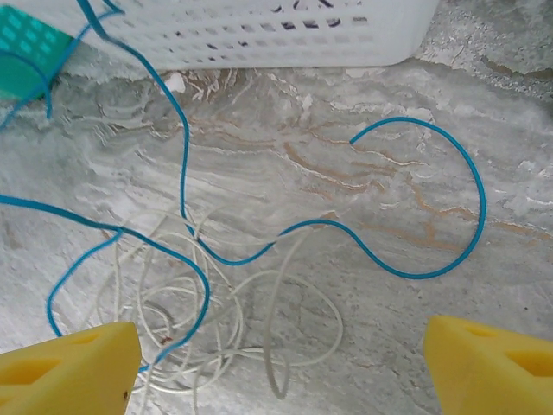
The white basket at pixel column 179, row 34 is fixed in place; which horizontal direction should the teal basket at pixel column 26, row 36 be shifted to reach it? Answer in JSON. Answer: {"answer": "right"}
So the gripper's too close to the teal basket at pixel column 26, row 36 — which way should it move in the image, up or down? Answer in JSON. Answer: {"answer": "down"}
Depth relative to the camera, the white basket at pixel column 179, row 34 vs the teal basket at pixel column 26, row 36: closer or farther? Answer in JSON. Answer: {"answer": "closer"}
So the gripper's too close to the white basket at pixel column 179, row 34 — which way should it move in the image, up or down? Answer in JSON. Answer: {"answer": "down"}
